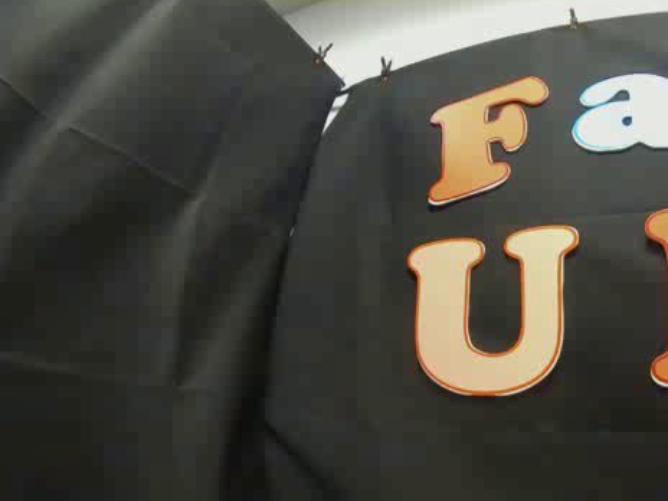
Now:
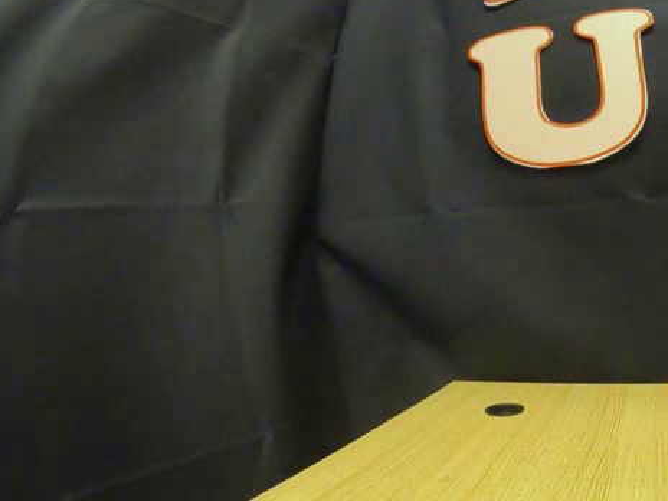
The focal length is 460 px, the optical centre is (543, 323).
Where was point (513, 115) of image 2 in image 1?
[441, 338]
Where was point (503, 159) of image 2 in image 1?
[431, 380]
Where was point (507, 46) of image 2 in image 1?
[442, 258]
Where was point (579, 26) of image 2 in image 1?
[509, 243]
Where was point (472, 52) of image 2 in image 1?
[411, 259]
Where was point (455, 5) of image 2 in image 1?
[406, 192]
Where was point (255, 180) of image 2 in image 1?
[207, 370]
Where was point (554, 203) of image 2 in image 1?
[476, 427]
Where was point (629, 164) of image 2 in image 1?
[544, 397]
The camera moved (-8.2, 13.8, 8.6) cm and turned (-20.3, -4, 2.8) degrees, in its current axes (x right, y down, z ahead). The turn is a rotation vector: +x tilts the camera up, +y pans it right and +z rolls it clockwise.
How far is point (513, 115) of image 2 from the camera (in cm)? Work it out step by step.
Same point in image 1: (441, 338)
Lens distortion: too large to triangulate
Estimated depth ≈ 71.5 cm
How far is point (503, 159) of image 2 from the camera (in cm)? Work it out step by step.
Same point in image 1: (431, 380)
Lens distortion: too large to triangulate
Estimated depth ≈ 72.6 cm
